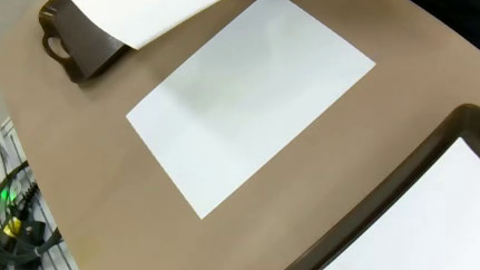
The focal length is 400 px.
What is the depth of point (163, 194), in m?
0.518
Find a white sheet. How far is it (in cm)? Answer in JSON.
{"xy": [267, 75], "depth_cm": 52.5}
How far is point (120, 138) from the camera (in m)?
0.570
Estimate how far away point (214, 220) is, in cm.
48.4
